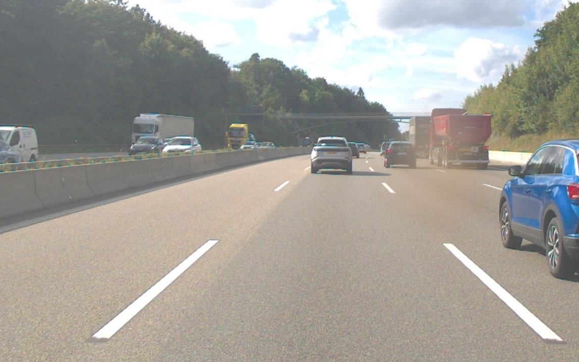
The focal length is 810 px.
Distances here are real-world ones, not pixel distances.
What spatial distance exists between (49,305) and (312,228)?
7061 mm

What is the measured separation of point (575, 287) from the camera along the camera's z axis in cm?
848

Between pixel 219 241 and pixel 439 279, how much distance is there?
4.17m

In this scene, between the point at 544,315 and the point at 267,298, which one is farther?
the point at 267,298

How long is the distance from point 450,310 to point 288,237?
5732 millimetres

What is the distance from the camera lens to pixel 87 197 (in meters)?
20.1

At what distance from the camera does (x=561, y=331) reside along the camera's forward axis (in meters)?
6.56

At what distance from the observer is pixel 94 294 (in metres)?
8.24

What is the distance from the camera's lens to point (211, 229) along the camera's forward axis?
46.2 ft

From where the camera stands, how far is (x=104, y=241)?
12.3 m

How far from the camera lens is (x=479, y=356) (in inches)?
230

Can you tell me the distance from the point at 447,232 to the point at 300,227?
8.40ft

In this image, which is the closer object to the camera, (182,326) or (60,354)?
(60,354)

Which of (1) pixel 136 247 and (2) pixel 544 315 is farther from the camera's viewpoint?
(1) pixel 136 247

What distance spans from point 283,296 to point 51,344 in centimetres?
251

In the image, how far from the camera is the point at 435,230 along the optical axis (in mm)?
13937

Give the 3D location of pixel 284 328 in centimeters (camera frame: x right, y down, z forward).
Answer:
(-4, 113, 661)

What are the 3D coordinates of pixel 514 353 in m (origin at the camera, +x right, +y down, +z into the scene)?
(1.63, 1.19, 5.85)

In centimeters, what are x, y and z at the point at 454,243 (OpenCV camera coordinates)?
(248, 90, 1220)

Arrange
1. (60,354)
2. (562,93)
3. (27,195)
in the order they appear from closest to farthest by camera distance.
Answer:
1. (60,354)
2. (27,195)
3. (562,93)

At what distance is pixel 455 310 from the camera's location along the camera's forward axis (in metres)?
7.35

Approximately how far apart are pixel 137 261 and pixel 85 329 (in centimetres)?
353

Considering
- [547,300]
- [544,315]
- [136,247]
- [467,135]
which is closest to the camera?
[544,315]
